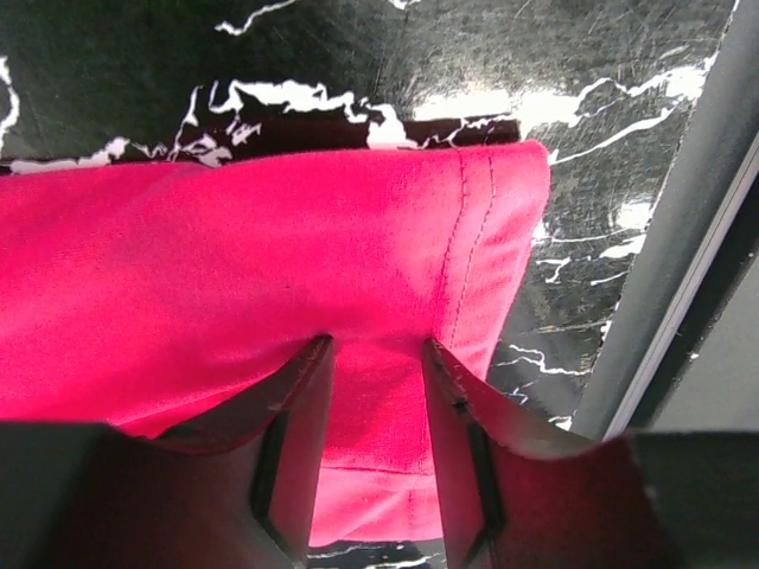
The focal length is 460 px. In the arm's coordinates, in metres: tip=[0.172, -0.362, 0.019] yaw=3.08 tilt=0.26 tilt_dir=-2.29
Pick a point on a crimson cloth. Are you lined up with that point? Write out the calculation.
Crimson cloth: pixel (161, 285)
Where the gripper would land: (375, 348)
Error right in the picture: about -0.055 m
Error up in the picture: about 0.035 m
Picture right, in the arm's axes = (cos(yaw), sin(yaw)) = (cos(3.08), sin(3.08)) = (-0.998, 0.062)
Picture up, in the arm's axes = (-sin(yaw), cos(yaw)) = (-0.062, -0.998)
Move = error right * picture right + error up * picture up = -0.055 * (-0.998, 0.062) + 0.035 * (-0.062, -0.998) = (0.053, -0.038) m
Target = tip + move = (0.172, -0.362) + (0.053, -0.038) = (0.225, -0.400) m
Length of the move = sqrt(0.053^2 + (-0.038)^2) = 0.065 m
Lined up (within 0.02 m)? 0.065 >= 0.02, so no
